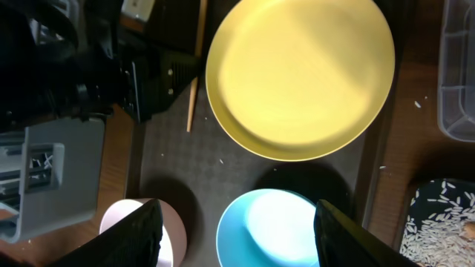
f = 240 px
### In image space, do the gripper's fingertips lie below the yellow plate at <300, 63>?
yes

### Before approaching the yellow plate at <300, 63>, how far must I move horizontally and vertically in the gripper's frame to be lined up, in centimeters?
right: 6.8 cm, up: 3.2 cm

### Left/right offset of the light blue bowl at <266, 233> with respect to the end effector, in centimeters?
right: 3.4 cm

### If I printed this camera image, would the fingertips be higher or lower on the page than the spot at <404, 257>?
higher

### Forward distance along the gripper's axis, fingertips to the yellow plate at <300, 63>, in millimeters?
188 mm

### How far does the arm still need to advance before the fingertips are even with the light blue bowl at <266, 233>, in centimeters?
12.7 cm

